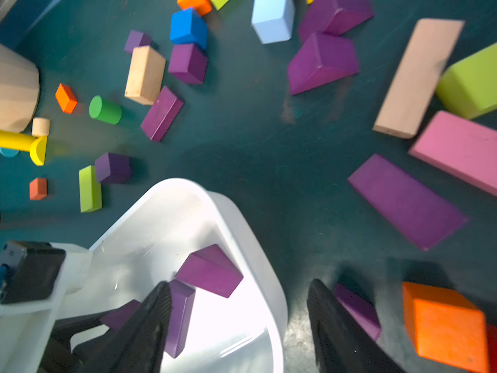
<question>how far do my fingers have to go to hit the purple oblong brick at (426, 218), each way
(in millimetres) No need to be exact. Use signs: + is left and down and forward.</question>
<answer>[-119, -8, 45]</answer>
<question>In the gripper's own coordinates, how far up or down is the orange cube at (65, 97) from its approach axis (millimetres)? No need to be exact. Count down as positive.</question>
<answer>-40</answer>
<question>Horizontal and vertical move so the jaws point at the purple cube at (188, 66) (millimetres)? No need to be exact. Positive means left and down.</question>
<answer>[52, -86]</answer>
